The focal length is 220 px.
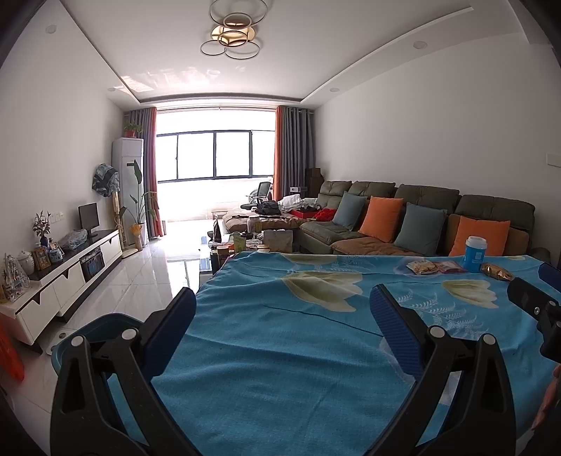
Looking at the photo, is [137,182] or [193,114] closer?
[137,182]

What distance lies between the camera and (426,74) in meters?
1.400

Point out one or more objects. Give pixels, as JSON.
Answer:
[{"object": "blue bin", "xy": [104, 327]}]

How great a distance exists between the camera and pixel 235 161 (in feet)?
14.633

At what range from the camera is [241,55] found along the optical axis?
185.6cm

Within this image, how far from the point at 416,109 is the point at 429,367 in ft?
8.073

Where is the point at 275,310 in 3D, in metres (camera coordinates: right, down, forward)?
(-0.012, 0.116, 0.282)

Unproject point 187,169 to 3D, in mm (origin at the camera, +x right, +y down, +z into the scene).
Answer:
(-2041, -1209, 4162)

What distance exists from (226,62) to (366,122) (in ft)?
6.496

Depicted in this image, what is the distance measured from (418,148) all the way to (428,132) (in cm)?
21.6

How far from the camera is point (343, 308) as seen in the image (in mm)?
283

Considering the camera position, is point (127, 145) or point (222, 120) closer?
point (127, 145)

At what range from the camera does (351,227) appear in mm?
2210

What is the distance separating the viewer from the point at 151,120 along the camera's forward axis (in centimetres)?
292.4

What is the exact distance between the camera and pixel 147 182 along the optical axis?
308.2cm

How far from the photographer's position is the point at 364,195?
91.33 inches

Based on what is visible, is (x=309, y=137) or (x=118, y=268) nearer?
(x=118, y=268)

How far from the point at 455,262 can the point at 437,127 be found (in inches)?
71.59
